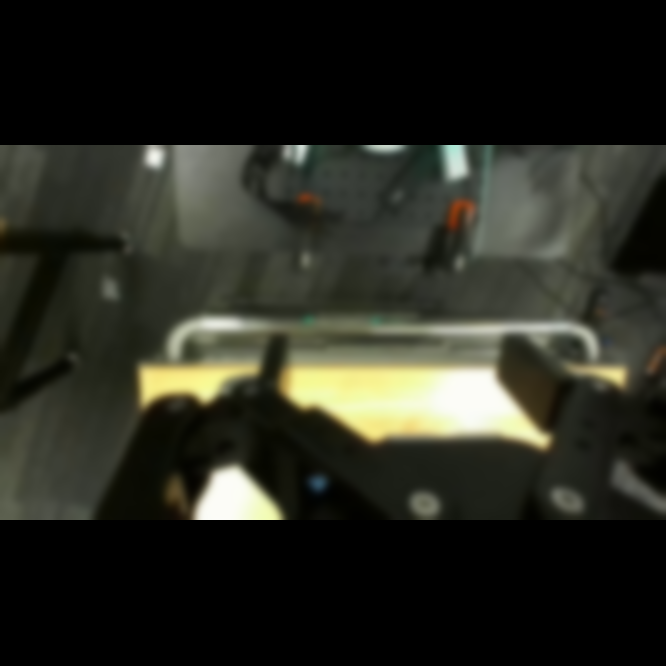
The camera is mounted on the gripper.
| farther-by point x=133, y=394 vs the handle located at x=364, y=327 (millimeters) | 827 |
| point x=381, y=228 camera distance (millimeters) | 581 |
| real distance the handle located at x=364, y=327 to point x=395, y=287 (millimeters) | 863 |
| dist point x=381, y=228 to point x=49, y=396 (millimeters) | 1377 |
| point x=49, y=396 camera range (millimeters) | 1350 |
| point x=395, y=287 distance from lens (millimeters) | 1390 |
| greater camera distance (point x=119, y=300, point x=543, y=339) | point x=119, y=300 |
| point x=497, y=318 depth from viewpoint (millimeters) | 583 |
